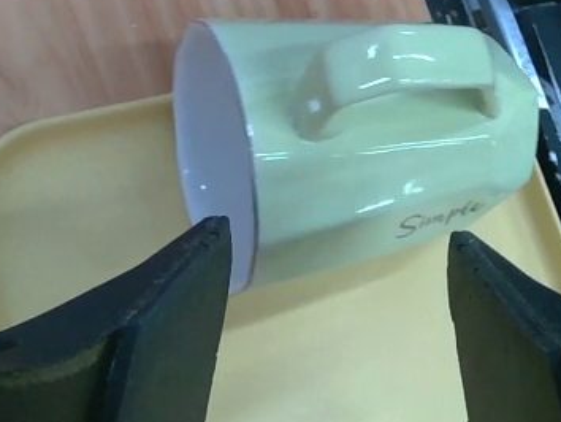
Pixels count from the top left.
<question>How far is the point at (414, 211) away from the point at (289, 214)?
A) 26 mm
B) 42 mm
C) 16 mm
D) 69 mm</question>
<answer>B) 42 mm</answer>
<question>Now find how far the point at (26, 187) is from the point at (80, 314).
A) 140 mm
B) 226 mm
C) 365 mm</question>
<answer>A) 140 mm</answer>
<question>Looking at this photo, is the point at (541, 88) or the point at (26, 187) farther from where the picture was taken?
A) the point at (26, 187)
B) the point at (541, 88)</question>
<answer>B) the point at (541, 88)</answer>
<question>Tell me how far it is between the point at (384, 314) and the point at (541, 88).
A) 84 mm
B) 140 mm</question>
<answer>B) 140 mm</answer>
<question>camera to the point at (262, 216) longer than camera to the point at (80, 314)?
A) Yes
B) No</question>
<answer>A) Yes</answer>
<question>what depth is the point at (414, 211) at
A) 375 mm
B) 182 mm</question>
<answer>B) 182 mm</answer>
